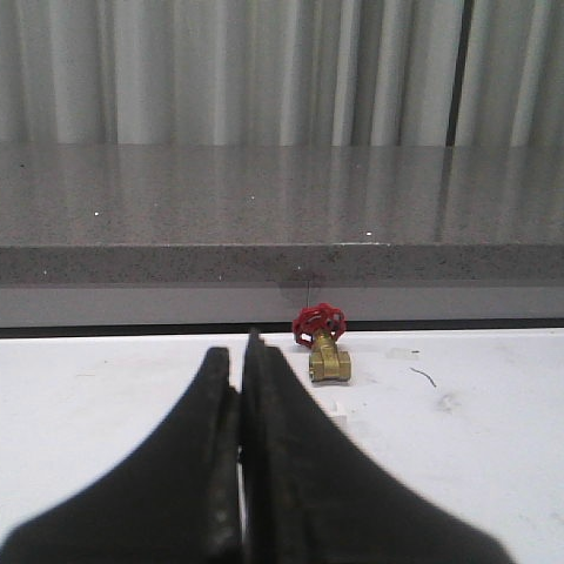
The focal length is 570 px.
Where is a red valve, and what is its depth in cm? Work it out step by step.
Location: (328, 317)
Endpoints: (293, 331), (343, 317)
Size in pixels = sqrt((343 - 293)**2 + (331 - 317)**2) = 52 px
True size ~ 5.0 cm
Depth = focal length * true size / size in pixels = 570 * 5.0 / 52 = 54.8 cm
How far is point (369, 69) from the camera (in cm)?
115.6
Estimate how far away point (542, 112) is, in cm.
120.7
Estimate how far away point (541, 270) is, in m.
0.586
